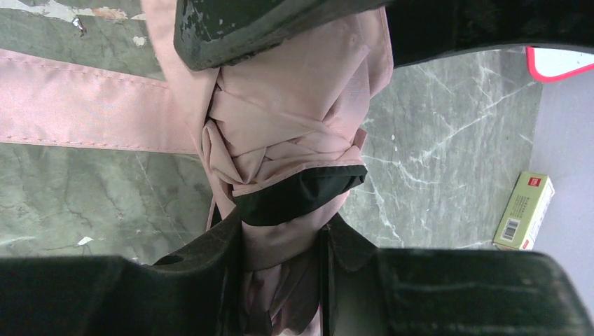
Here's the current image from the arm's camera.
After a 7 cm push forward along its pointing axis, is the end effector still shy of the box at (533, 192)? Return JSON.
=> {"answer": true}
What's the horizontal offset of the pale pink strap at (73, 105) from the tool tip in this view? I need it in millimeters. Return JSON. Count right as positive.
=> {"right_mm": -78}
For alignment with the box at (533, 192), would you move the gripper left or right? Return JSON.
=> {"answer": "right"}
